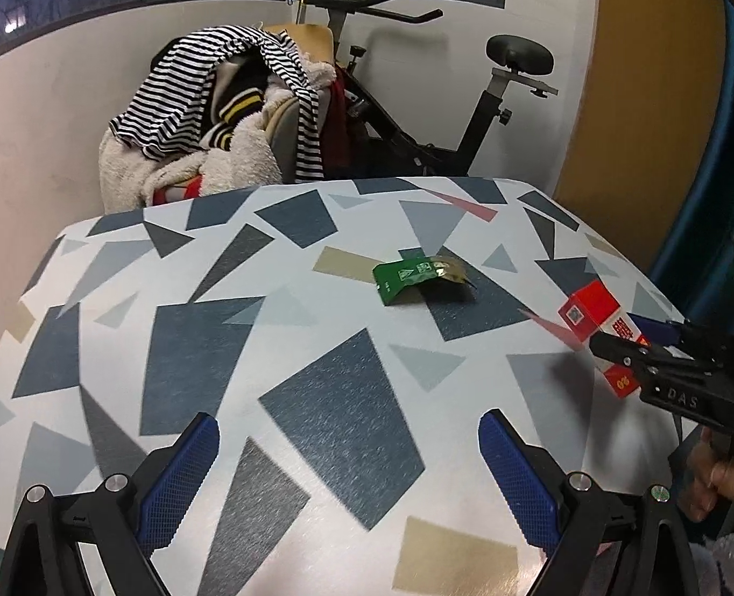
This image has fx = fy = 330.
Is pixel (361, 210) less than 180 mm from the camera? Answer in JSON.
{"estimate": false}

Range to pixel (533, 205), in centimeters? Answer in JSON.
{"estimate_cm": 54}

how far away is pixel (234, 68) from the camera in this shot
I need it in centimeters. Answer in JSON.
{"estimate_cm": 59}

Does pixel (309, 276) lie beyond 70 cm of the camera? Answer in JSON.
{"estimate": false}

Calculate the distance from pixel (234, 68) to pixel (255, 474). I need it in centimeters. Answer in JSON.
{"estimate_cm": 80}

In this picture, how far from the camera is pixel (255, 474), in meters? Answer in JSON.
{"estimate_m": 0.19}

